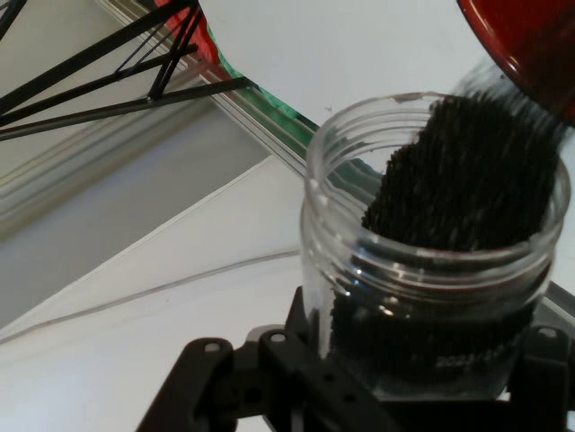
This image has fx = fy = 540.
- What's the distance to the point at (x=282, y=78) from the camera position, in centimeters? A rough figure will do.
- Approximately 63 centimeters.
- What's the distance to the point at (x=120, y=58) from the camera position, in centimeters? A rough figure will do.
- Approximately 128 centimeters.
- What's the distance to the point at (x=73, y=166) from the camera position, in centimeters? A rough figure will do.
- Approximately 103 centimeters.
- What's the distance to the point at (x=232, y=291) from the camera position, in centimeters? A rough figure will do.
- Approximately 76 centimeters.
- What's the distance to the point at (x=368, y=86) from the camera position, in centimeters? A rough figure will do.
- Approximately 46 centimeters.
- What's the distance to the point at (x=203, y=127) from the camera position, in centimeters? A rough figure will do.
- Approximately 106 centimeters.
